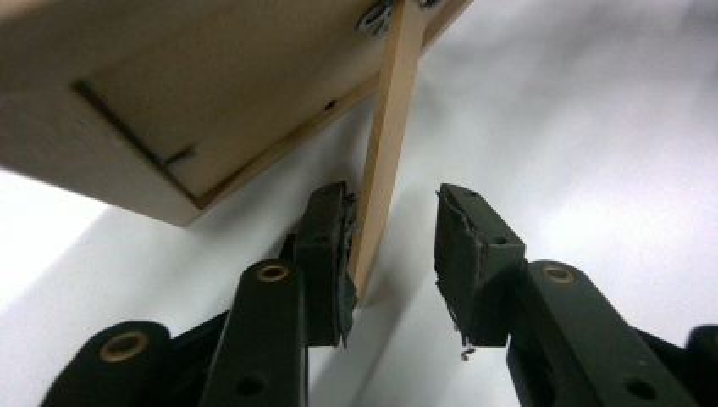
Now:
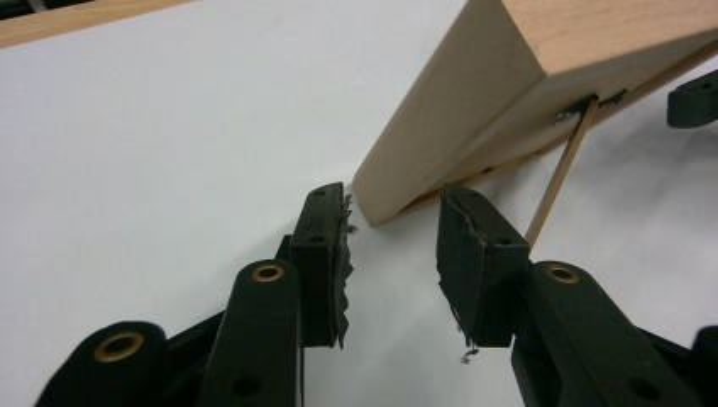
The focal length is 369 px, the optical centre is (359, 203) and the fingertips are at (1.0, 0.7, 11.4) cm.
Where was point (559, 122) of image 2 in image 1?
[382, 30]
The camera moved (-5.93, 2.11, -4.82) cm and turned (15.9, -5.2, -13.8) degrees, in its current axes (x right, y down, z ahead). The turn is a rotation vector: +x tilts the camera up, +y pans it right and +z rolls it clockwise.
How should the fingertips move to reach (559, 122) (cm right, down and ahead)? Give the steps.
Same point in image 1: (382, 30)
Lens distortion: small
With the camera's turn undone = (382, 30) rotated by (-15.9, 5.2, 13.8) degrees = (439, 154)
Shift in x = 439 - 559 = -120 px
Pixels from centre = 439 - 359 = 80 px
Depth = (focal length × move right - pixels from centre × move ahead) / shift = (369 × (-5.93) - 80 × (-4.82)) / (-120) = (-2188.17 - (-385.6)) / (-120) = -1802.57 / (-120) = 15.0 cm
Right of the camera = (x - centre x) × depth / focal length = (559 - 359) × 15.0 / 369 = 8.1 cm
Down from the camera = (y - centre y) × depth / focal length = (122 - 203) × 15.0 / 369 = -3.3 cm
From the fingertips = (right, down, depth) - fingertips = (8.1, -3.3, 15.0) - (1.0, 0.7, 11.4) = (7.1, -4.0, 3.6) cm
Between the fingers? no
